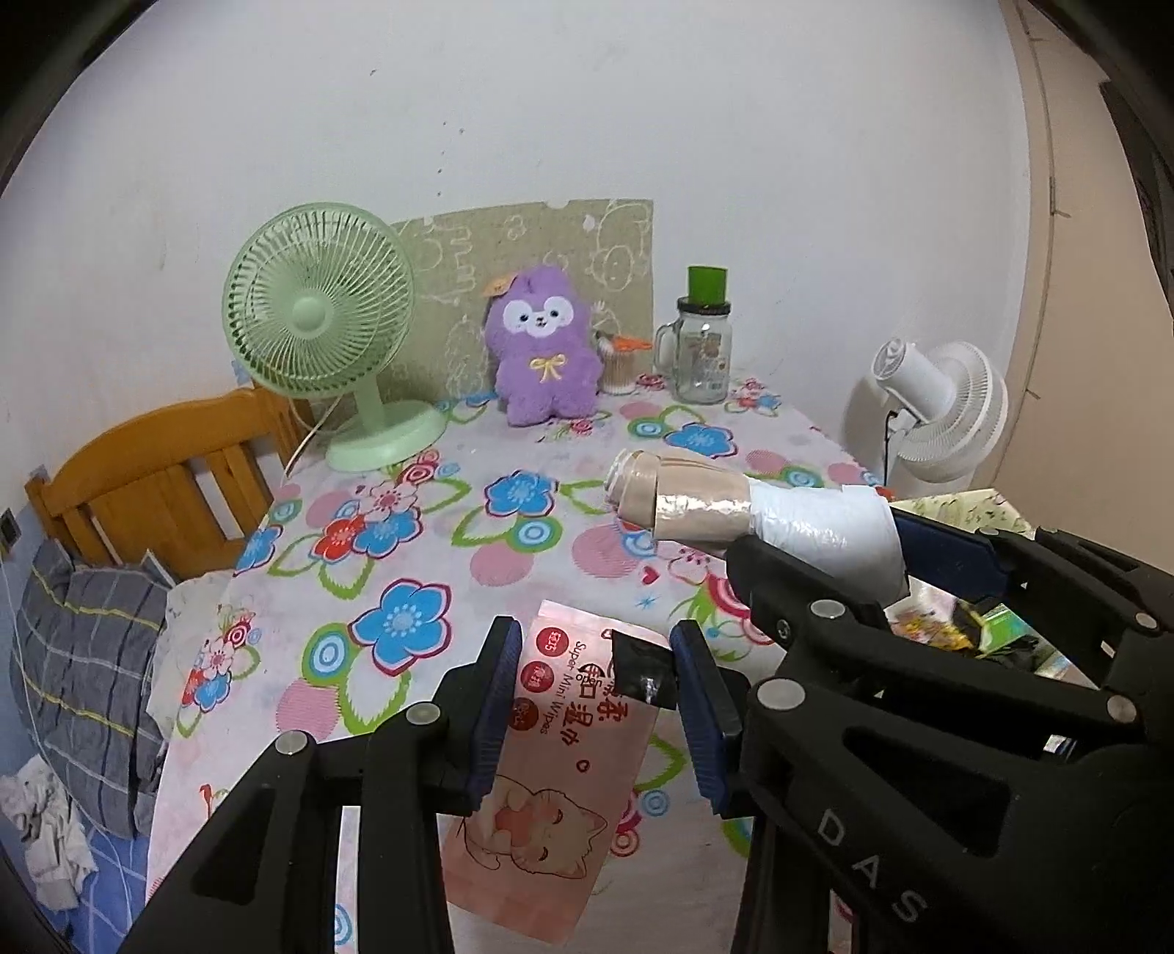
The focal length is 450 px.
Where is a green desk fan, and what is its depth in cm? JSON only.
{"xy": [320, 286], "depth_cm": 33.2}
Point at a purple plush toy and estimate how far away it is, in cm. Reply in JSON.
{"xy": [536, 329], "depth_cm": 52.9}
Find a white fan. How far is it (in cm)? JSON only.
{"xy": [952, 392], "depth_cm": 60.0}
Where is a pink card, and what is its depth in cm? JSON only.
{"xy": [523, 862], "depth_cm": 8.2}
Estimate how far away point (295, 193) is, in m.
0.409
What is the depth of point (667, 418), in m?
0.564
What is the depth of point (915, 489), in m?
1.035
